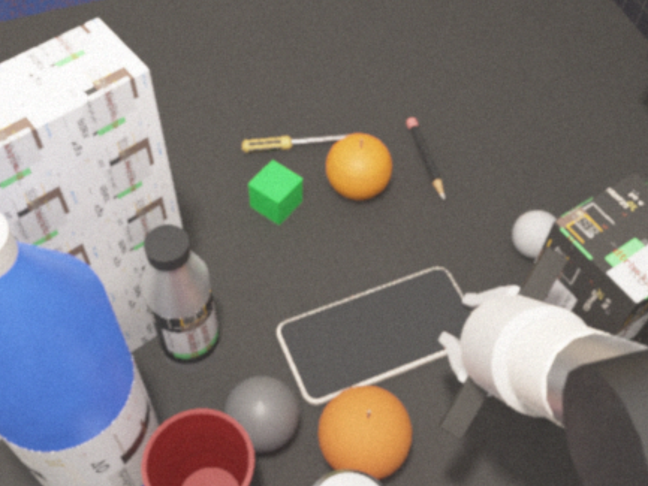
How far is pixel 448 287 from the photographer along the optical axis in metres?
0.70

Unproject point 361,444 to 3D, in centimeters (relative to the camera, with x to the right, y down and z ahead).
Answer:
(2.6, 14.2, 57.0)

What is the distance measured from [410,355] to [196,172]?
0.27 metres

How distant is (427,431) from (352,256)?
17.2 centimetres

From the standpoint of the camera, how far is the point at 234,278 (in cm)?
71.1

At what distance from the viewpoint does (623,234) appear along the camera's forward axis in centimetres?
51.9

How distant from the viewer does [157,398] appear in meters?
0.65

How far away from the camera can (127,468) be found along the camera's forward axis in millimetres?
533

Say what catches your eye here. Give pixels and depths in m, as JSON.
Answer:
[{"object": "cup", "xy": [199, 470], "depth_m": 0.613}, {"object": "phone", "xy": [373, 334], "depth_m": 0.675}, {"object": "bottle", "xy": [45, 365], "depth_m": 0.397}]

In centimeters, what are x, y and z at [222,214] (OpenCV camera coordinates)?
(-9.4, -2.6, 74.8)

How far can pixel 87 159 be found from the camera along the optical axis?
47.9 centimetres

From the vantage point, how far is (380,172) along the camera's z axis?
2.378 ft

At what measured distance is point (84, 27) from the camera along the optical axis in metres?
0.48
